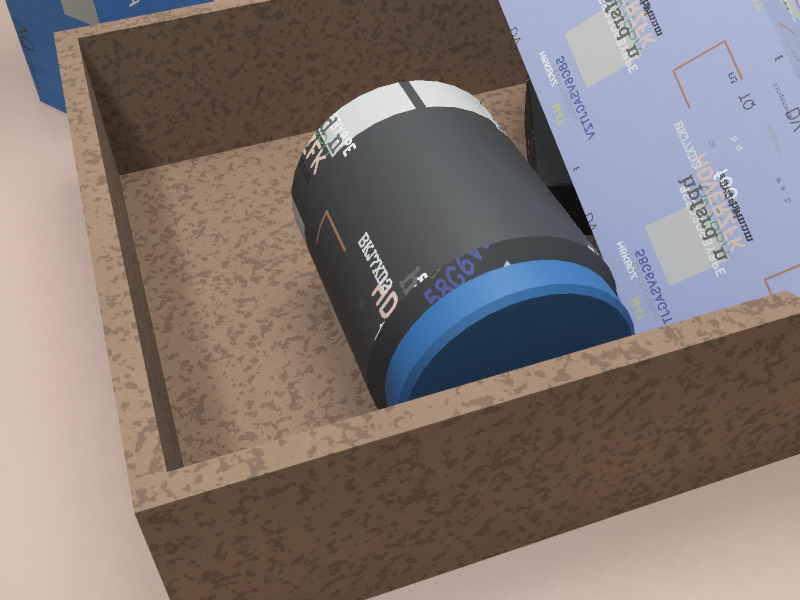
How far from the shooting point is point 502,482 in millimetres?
279

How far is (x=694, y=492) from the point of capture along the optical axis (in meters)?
0.319

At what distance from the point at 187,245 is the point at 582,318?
20.2cm

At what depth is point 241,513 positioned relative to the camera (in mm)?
248

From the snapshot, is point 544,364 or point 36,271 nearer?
point 544,364

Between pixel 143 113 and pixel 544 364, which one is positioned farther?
pixel 143 113

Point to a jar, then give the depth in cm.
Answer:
[444,245], 28.3 cm

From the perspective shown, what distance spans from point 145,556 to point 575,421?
0.146m

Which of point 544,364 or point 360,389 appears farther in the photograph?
point 360,389

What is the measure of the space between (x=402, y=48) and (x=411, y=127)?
0.508 feet

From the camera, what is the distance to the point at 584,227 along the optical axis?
40.8 cm

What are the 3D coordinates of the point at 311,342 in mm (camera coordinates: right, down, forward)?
(-34, 16, 373)

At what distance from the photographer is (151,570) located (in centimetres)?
30.7

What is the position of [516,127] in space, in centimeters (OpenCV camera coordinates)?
(5.7, -8.5, 47.4)

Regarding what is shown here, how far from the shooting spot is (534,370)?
0.858 feet

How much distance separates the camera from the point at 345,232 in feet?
1.031

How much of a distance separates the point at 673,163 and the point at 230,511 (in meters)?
0.168

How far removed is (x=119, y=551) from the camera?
0.313m
